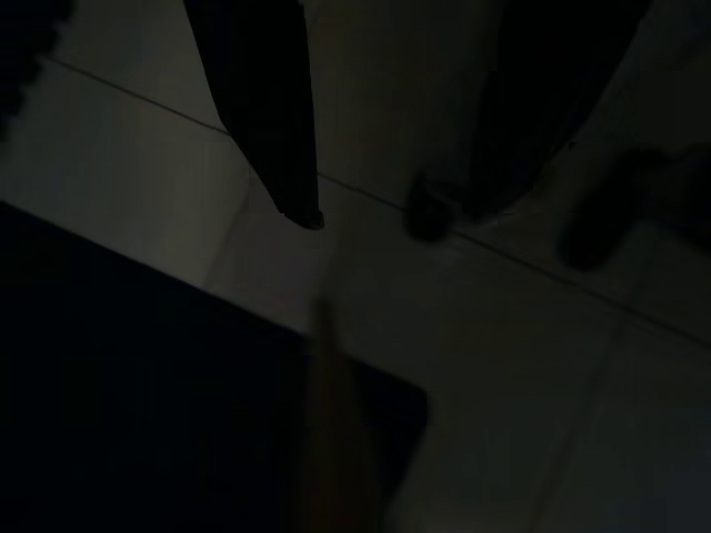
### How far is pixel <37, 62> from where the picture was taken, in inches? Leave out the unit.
28.7

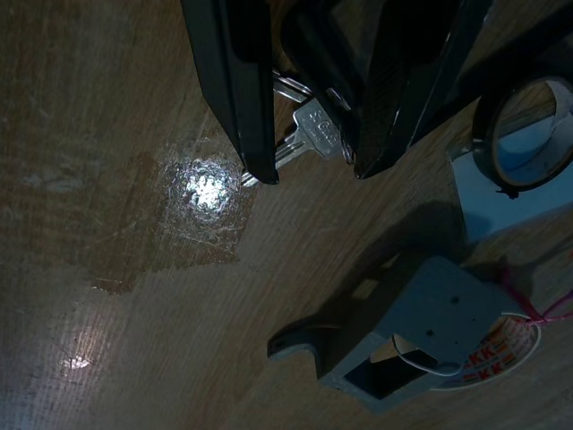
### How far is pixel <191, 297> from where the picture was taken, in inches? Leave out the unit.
7.5

